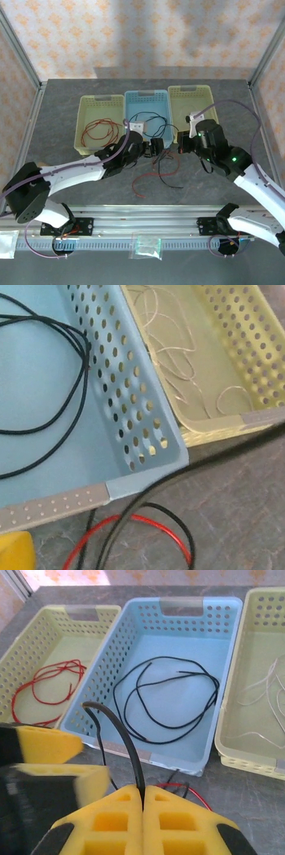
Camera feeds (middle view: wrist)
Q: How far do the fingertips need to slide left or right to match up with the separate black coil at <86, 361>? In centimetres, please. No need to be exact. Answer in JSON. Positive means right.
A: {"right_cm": -7}
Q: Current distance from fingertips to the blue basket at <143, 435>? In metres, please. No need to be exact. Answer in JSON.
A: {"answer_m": 0.15}
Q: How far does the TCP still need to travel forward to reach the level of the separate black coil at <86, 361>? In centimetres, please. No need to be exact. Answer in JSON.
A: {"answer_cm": 21}
